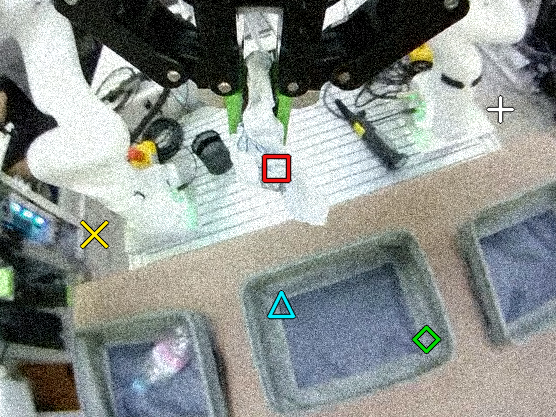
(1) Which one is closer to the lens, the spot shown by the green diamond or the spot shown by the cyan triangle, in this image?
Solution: the spot shown by the green diamond
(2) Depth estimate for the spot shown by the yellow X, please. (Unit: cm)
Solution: about 183.2 cm
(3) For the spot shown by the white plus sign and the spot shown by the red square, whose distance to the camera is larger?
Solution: the spot shown by the white plus sign
